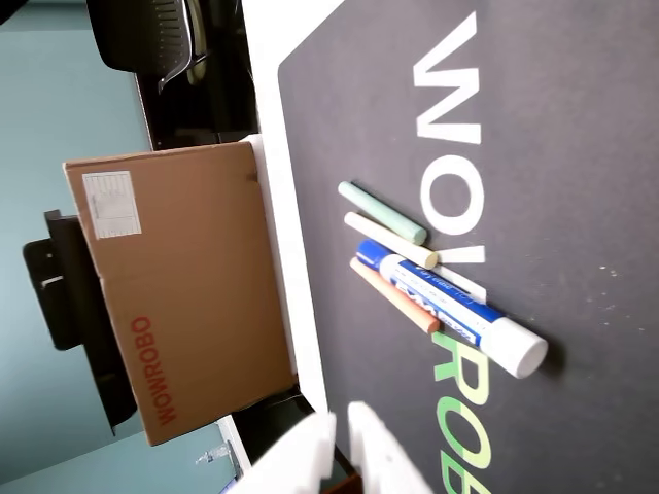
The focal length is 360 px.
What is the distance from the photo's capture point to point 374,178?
0.227 m

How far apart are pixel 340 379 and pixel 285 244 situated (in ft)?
0.516

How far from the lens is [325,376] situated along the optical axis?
386mm

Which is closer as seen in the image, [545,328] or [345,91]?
[545,328]

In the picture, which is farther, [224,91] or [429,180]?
[224,91]

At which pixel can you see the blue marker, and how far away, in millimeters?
[452,309], 164 millimeters

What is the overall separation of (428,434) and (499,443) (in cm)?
6.3

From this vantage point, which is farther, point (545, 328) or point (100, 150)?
point (100, 150)

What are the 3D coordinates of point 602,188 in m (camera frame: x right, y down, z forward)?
(0.089, -0.021, 0.116)

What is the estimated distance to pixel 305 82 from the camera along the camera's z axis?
0.928 ft

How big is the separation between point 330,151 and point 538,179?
0.537 feet

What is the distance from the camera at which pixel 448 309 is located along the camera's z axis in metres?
0.166

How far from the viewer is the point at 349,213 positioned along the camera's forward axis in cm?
25.0

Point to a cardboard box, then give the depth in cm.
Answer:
(176, 298), 47.3 cm

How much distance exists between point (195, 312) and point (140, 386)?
0.116 metres

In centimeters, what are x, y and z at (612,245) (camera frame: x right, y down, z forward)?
(9.3, -0.2, 11.7)

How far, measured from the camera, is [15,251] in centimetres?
162.6

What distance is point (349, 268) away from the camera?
11.14 inches

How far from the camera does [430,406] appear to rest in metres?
0.226
